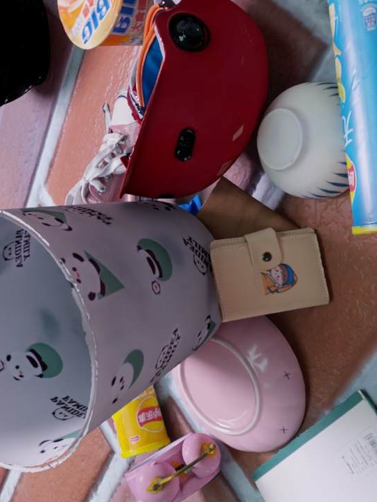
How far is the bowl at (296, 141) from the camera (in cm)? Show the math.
Endpoints: (303, 82), (303, 198)
Physical size ≈ 11.3 cm
Apparent size = 198 - 82 = 116 px
Focal length ≈ 640 px
Distance from the camera = focal length · physical size / apparent size = 640 · 11.3 / 116 = 62.3 cm
